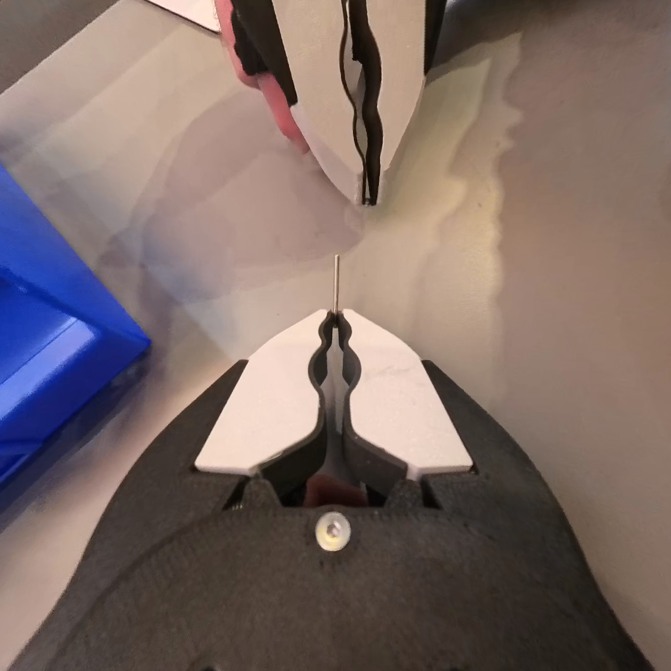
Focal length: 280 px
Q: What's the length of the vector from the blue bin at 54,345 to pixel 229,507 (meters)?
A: Best guess: 0.113 meters.
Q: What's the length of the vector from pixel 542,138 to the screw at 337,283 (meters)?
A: Best guess: 0.173 meters.
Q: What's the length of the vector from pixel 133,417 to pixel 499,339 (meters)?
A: Best guess: 0.204 meters.
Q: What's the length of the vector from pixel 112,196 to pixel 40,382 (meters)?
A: Best guess: 0.153 meters.
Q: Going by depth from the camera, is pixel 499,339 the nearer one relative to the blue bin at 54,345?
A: no
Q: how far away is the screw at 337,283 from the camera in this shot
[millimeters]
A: Roughly 147 millimeters from the viewpoint.
